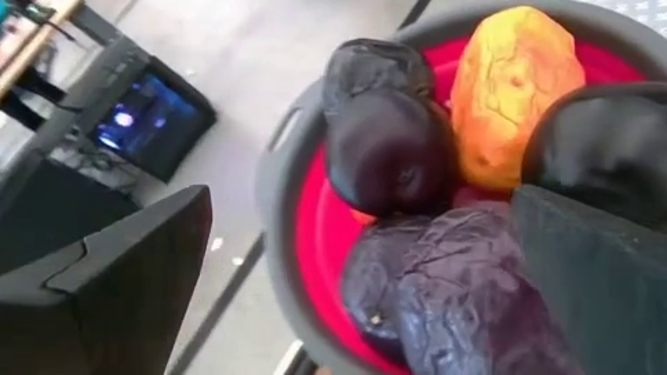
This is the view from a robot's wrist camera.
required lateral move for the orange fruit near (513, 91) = right
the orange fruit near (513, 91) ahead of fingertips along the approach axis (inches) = 3.0
